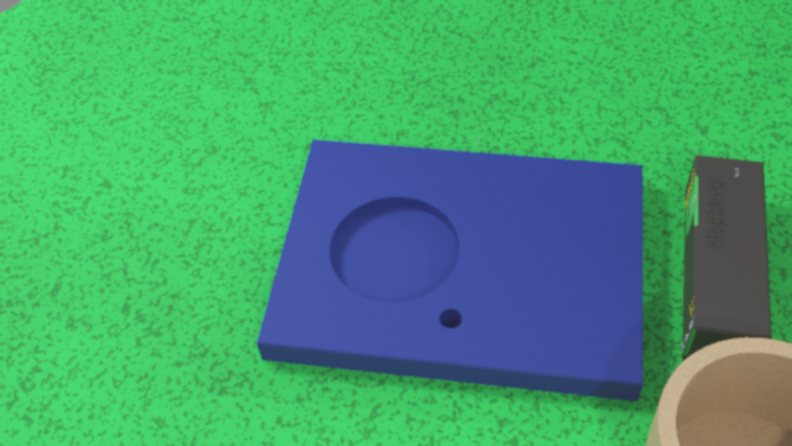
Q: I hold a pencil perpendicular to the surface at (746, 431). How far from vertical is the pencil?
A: about 0°
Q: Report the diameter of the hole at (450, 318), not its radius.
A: about 0.7 centimeters
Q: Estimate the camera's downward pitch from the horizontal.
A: about 52°
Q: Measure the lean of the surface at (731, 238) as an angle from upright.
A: about 90°
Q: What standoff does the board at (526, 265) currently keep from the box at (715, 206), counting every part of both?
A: about 1.4 centimeters
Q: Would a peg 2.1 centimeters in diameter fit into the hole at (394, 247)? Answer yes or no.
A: yes
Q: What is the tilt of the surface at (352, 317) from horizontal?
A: about 0°
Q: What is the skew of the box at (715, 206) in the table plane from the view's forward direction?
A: about 15°
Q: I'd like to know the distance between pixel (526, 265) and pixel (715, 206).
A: about 6.5 centimeters
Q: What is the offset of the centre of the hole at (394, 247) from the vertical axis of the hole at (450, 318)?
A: about 3.4 centimeters
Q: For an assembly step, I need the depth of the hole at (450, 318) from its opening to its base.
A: about 0.7 centimeters
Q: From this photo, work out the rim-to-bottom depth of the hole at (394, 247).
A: about 0.5 centimeters
